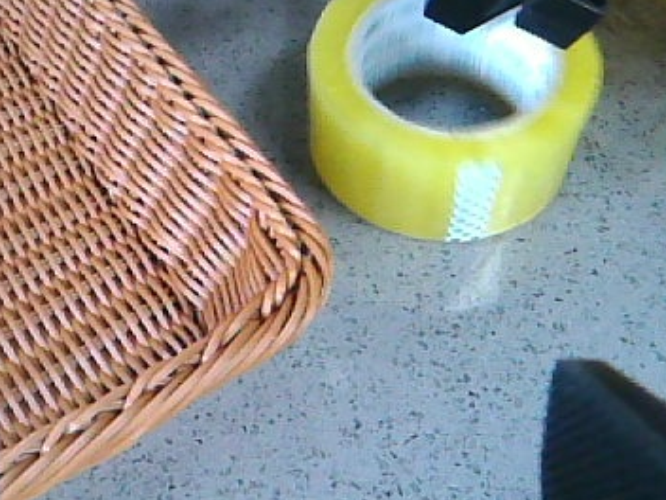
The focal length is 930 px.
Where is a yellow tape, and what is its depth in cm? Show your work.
Position in the image: (419, 180)
Endpoints: (312, 35), (562, 174)
Size in the image = √((562 - 312)² + (174 - 35)²) = 286 px
Actual size ≈ 10.7 cm
Distance from the camera = focal length · actual size / size in the image = 930 · 10.7 / 286 = 34.8 cm
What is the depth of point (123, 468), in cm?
30.5
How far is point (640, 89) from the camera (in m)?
0.410
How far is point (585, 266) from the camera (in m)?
0.352
